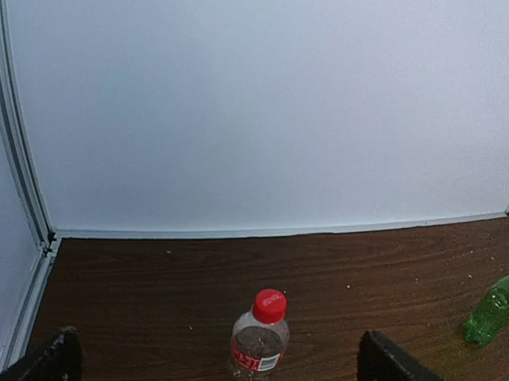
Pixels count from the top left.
Operator: How much does the wrist need to advance for the fingertips to be even with the red cap at (270, 304)? Tell me briefly.
Robot: 15.5 centimetres more.
Operator: Left or right: where is the red-capped bottle at (261, 331) relative to the jaws? Tell me briefly.
Robot: That's right.
Operator: From the jaws, how far left or right is the red cap at (270, 304)? Tell me briefly.
Robot: That's 4.7 centimetres right.
